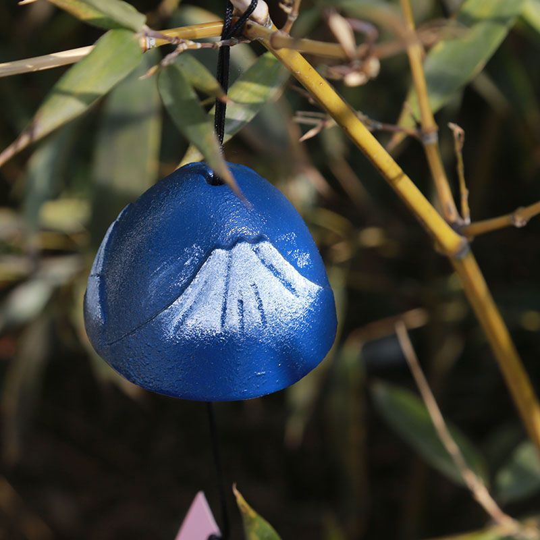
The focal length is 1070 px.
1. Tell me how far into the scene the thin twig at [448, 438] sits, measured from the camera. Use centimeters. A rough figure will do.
36
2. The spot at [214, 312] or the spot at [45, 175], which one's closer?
spot at [214, 312]
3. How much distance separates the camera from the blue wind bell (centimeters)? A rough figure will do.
24
